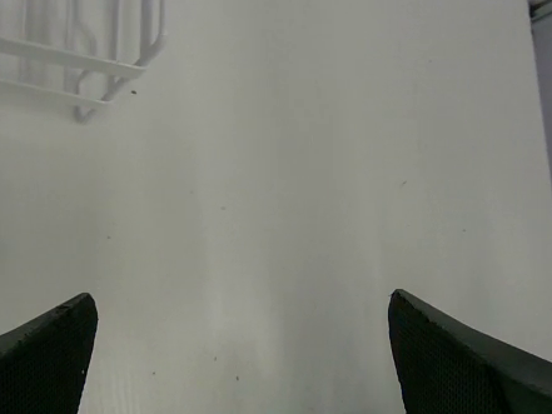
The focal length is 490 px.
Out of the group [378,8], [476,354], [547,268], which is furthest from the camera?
[547,268]

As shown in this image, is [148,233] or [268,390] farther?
[268,390]

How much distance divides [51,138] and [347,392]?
33.0cm

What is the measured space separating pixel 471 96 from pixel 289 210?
343mm

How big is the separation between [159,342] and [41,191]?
0.441ft

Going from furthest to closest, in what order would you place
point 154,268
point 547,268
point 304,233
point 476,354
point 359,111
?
1. point 547,268
2. point 359,111
3. point 304,233
4. point 154,268
5. point 476,354

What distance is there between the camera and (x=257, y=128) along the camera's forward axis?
438 mm

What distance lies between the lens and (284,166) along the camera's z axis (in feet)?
1.470

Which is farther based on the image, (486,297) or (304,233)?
(486,297)

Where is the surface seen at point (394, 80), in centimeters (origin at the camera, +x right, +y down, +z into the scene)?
(13.1, -13.9, 56.3)

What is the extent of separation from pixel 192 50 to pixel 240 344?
0.245 m

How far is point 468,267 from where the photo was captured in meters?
0.586

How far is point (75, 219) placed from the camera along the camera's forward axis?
33.1 centimetres

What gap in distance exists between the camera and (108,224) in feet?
1.129

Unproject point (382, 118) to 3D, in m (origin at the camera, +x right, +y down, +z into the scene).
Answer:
(0.113, -0.094, 0.539)

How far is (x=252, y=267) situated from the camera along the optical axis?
0.409 m

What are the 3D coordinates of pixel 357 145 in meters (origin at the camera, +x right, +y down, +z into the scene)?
(0.082, -0.061, 0.509)

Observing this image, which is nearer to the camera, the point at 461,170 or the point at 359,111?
the point at 359,111

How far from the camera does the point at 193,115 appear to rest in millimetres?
401

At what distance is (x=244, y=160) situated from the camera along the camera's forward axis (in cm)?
42.3

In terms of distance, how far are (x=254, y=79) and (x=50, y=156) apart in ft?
0.639

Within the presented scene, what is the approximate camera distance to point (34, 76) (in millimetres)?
331

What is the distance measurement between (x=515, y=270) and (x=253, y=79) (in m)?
0.432
